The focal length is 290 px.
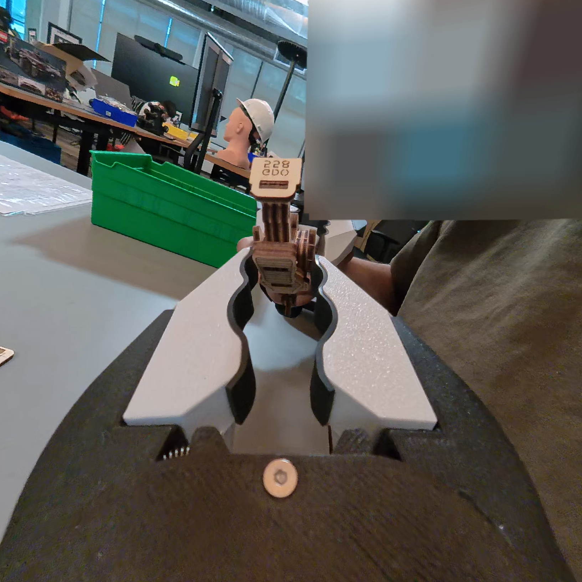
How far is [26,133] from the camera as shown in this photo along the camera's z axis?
2409mm

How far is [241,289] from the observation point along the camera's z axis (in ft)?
0.341

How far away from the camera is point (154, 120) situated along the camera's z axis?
3153 mm

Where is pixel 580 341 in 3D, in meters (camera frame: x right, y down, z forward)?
(0.153, 0.026, 0.157)

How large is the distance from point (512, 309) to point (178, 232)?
1.343ft

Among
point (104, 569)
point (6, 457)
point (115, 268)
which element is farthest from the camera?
point (115, 268)

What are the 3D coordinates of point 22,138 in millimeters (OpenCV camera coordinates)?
(-2244, -1279, 2309)

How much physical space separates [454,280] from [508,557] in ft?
0.816

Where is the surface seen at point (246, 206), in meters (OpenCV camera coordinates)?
(-0.096, -0.181, 0.603)

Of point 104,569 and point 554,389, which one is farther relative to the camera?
point 554,389

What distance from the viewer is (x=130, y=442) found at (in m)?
0.059

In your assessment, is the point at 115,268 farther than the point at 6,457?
Yes

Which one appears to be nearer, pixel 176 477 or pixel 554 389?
pixel 176 477

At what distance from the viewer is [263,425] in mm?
231

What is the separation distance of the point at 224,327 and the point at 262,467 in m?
0.044

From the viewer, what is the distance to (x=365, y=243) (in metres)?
2.549

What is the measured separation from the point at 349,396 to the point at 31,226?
1.466 feet

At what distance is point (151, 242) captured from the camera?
43.8 centimetres

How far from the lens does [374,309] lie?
0.097 metres

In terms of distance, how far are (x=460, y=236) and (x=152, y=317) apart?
31.6 cm

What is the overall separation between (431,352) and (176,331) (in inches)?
2.91

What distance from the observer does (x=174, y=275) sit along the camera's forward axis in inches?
15.18

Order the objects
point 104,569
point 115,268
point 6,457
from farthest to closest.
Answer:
point 115,268, point 6,457, point 104,569
